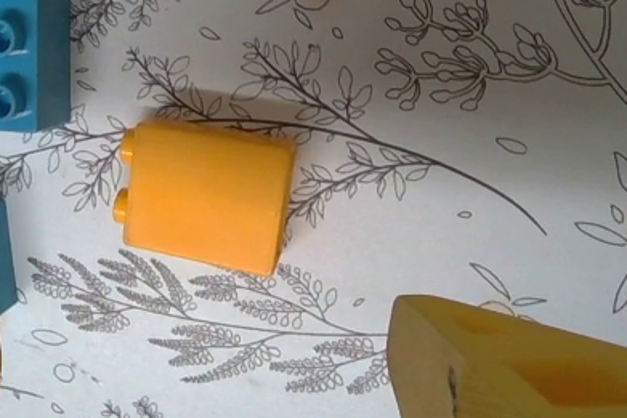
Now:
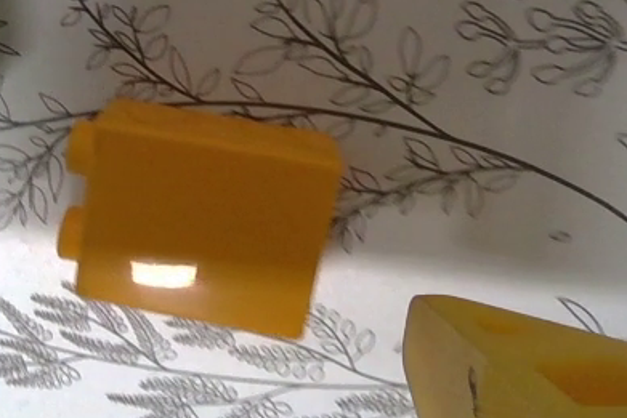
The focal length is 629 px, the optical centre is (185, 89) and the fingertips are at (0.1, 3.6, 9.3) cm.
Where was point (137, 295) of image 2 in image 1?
[162, 245]
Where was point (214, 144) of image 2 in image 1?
[210, 140]
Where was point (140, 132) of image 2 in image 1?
[165, 136]
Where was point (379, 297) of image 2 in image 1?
[338, 261]
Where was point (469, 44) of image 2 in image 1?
[384, 76]
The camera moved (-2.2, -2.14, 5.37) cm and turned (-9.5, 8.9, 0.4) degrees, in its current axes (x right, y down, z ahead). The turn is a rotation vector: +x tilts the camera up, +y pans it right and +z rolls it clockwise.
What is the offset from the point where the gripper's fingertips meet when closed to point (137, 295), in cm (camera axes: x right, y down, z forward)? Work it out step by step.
Same point in image 1: (162, 245)
Lens distortion: small
With the camera's turn undone = (162, 245) rotated by (9.5, -8.9, -0.4) degrees = (65, 140)
Shift in y = 140 − 295 = -155 px
Pixels from centre = 140 − 89 = 51 px
Depth = (focal length × move down − pixels from centre × move ahead) ÷ shift = (629 × (-2.14) − 51 × 5.37) ÷ (-155) = (-1346.06 − 273.87) ÷ (-155) = -1619.93 ÷ (-155) = 10.5 cm
Right of the camera = (x − centre x) × depth ÷ focal length = (137 − 185) × 10.5 ÷ 629 = -0.8 cm
Down from the camera = (y − centre y) × depth ÷ focal length = (295 − 89) × 10.5 ÷ 629 = 3.4 cm
From the fingertips = (right, down, depth) − fingertips = (-0.8, 3.4, 10.5) − (0.1, 3.6, 9.3) = (-0.9, -0.2, 1.2) cm
Would the fingertips close on that exact spot? maybe
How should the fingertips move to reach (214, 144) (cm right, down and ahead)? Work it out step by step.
Same point in image 1: (210, 140)
Lens distortion: small
With the camera's turn undone = (210, 140) rotated by (9.5, -8.9, -0.4) degrees = (112, 35)
Shift in y = 35 − 144 = -109 px
Pixels from centre = 35 − 89 = -54 px
Depth = (focal length × move down − pixels from centre × move ahead) ÷ shift = (629 × (-2.14) − (-54) × 5.37) ÷ (-109) = (-1346.06 − (-289.98)) ÷ (-109) = -1056.08 ÷ (-109) = 9.7 cm
Right of the camera = (x − centre x) × depth ÷ focal length = (214 − 185) × 9.7 ÷ 629 = 0.4 cm
Down from the camera = (y − centre y) × depth ÷ focal length = (144 − 89) × 9.7 ÷ 629 = 0.8 cm
From the fingertips = (right, down, depth) − fingertips = (0.4, 0.8, 9.7) − (0.1, 3.6, 9.3) = (0.3, -2.8, 0.4) cm
Would the fingertips close on that exact spot? no
